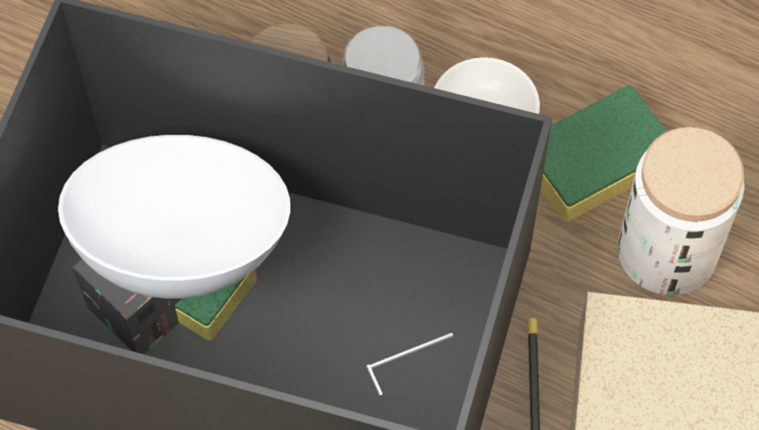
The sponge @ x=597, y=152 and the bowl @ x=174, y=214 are 1 foot apart.
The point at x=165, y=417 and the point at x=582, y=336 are 1 foot apart.
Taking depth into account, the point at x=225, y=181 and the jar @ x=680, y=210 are 1 foot apart.
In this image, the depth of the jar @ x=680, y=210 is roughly 4 feet.
